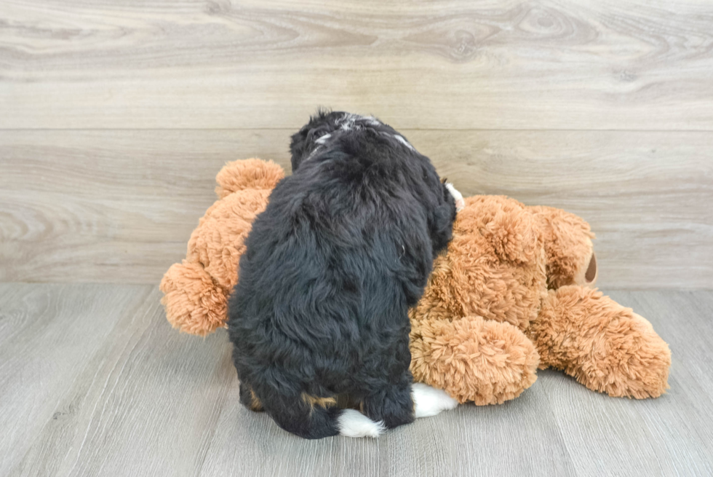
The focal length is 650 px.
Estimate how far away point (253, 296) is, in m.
0.526
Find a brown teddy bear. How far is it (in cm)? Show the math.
Location: (463, 301)
Edge pixels: (190, 242), (666, 344)
Span in pixels = √((666 − 190)² + (344 − 242)²) = 487 px
True span ≈ 45.7 cm
Depth = focal length × true span ÷ span in pixels = 650 × 45.7 ÷ 487 = 61.0 cm
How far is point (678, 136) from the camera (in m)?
0.718
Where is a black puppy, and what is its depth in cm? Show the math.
Location: (340, 282)
Edge pixels: (313, 437), (368, 118)
Span in pixels = √((368 − 313)² + (437 − 118)²) = 324 px
True span ≈ 26.3 cm
Depth = focal length × true span ÷ span in pixels = 650 × 26.3 ÷ 324 = 52.8 cm
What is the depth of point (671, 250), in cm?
77.8
